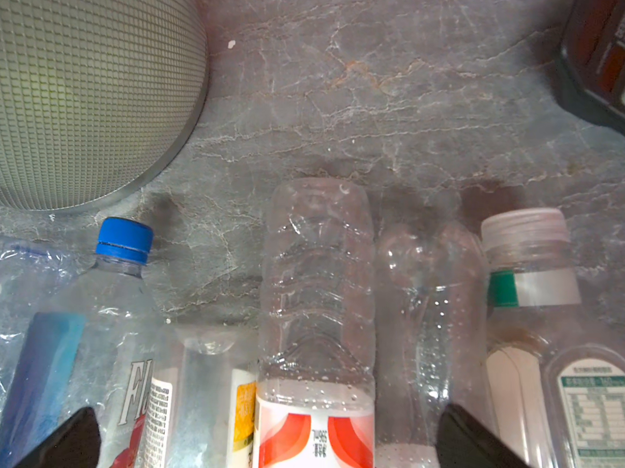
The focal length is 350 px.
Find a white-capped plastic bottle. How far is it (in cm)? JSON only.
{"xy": [313, 464], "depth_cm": 15.6}
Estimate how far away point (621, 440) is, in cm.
15.4
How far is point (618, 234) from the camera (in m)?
0.229
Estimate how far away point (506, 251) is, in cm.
19.8
